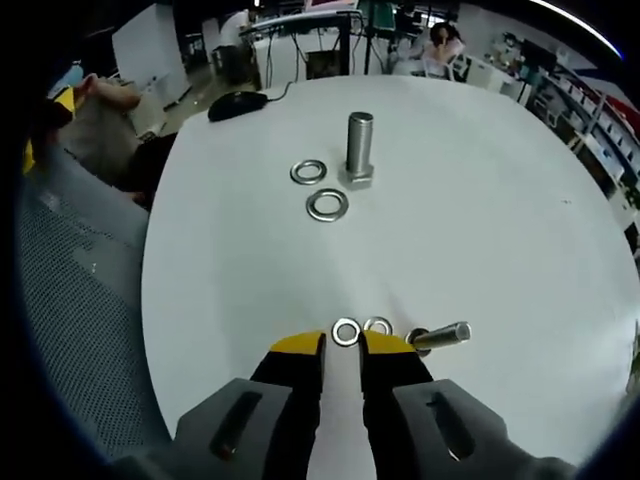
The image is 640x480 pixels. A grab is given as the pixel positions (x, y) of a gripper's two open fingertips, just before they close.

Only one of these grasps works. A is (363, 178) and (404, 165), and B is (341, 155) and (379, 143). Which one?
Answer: B

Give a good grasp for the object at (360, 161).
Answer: [[333, 144], [385, 152]]

